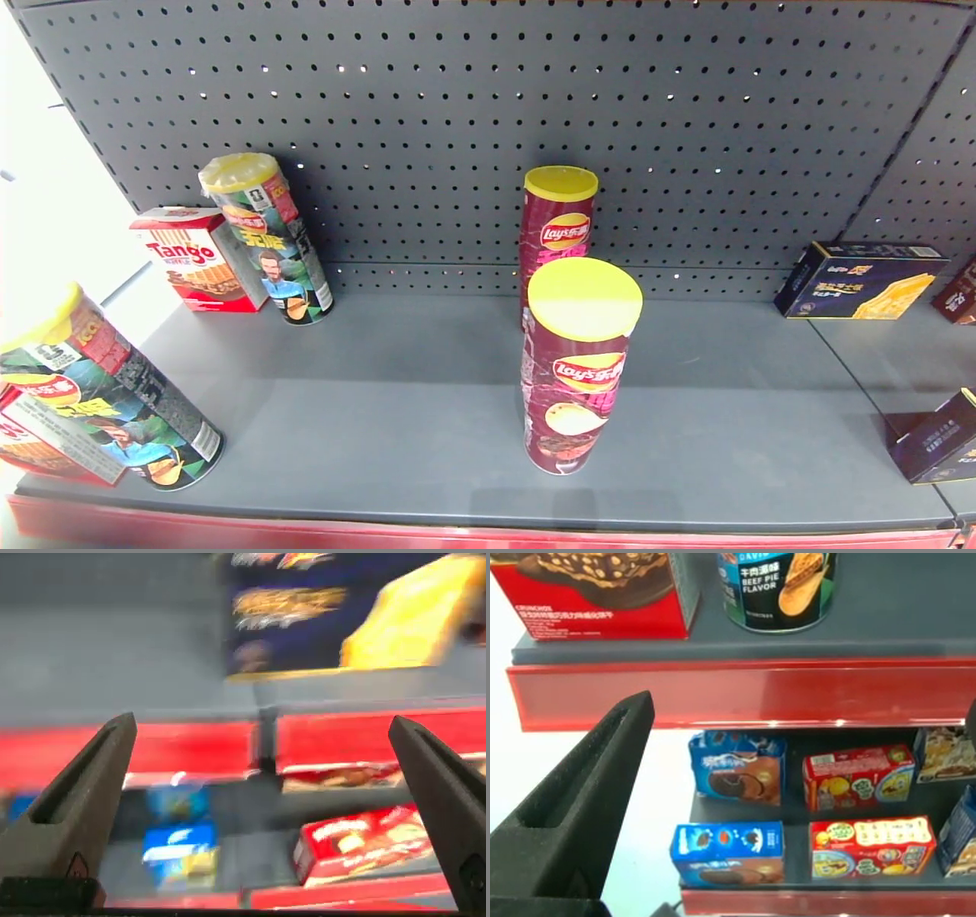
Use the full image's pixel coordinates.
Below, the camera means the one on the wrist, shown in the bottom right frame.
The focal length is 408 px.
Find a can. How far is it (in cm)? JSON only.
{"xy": [776, 561], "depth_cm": 19.6}
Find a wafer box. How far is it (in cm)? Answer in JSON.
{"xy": [593, 567], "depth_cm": 19.5}
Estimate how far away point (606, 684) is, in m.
0.22
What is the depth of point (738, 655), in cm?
22.4
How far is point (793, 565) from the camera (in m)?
0.20
